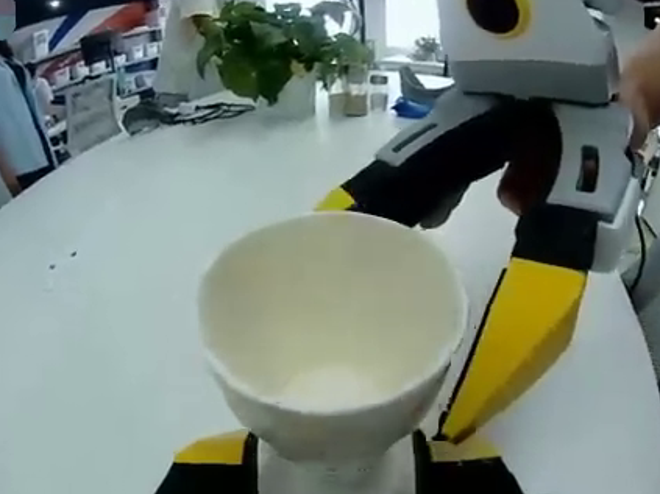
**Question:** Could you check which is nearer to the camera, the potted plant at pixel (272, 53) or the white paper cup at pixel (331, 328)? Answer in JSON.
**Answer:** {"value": "white paper cup"}

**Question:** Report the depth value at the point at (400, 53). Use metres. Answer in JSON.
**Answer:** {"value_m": 4.701}

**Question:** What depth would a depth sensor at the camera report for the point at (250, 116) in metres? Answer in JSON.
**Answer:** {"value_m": 0.781}

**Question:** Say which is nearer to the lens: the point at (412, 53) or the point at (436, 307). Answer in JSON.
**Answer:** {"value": "point at (436, 307)"}

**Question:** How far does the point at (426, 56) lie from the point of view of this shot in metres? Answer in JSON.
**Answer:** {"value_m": 3.509}

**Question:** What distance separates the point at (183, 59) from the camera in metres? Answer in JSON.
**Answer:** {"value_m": 1.176}

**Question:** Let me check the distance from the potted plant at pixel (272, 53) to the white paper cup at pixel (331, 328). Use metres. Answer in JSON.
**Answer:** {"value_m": 0.636}

